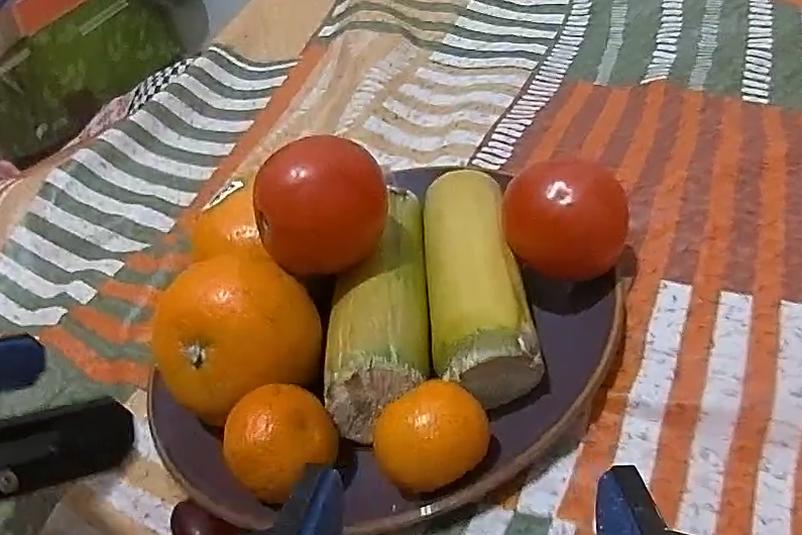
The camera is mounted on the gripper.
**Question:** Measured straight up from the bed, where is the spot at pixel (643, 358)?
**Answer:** 0 mm

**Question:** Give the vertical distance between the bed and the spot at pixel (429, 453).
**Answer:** 26 mm

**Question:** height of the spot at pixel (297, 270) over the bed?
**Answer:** 39 mm

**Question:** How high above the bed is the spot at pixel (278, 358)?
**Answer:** 29 mm

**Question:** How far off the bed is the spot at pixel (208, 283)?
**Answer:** 50 mm

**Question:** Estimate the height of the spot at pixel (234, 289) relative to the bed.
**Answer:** 48 mm

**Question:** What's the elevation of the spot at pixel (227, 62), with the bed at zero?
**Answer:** 21 mm

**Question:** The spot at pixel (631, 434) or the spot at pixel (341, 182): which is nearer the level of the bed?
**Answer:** The spot at pixel (631, 434)

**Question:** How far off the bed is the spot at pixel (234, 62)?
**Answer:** 18 mm

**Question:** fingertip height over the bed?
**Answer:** 51 mm

